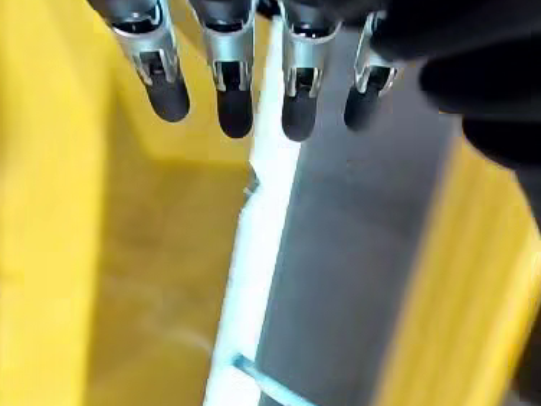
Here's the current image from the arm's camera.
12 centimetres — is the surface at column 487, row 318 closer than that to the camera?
Nope
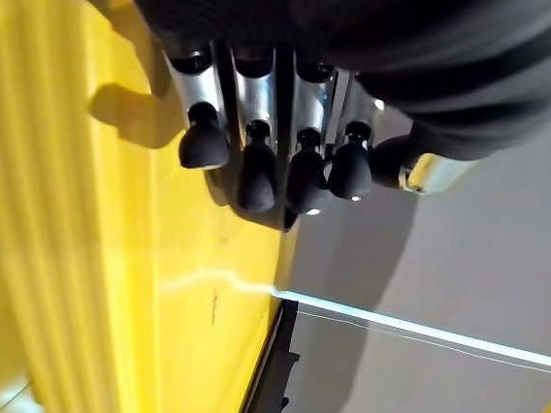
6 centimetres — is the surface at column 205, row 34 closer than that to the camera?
Nope
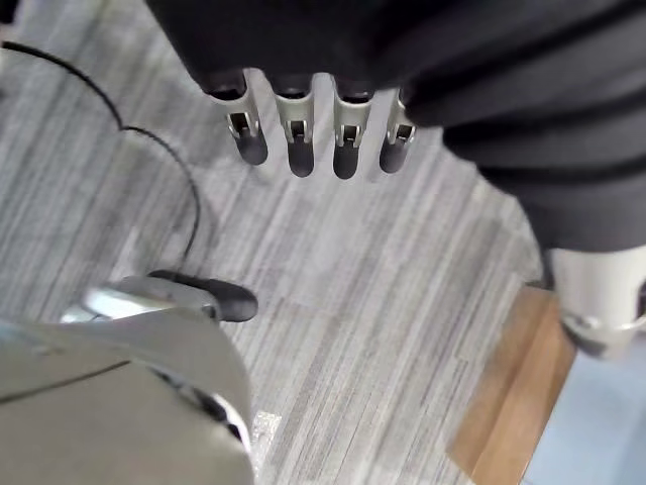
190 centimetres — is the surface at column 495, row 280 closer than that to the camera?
Yep
